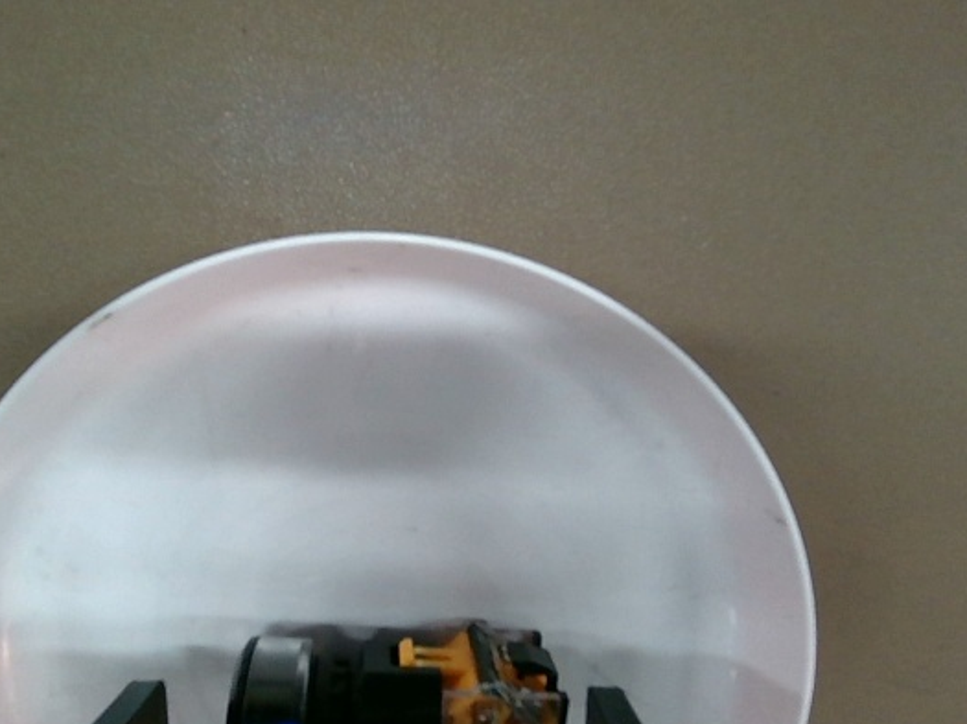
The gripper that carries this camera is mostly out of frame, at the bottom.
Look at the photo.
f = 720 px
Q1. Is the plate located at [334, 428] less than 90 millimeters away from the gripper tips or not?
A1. yes

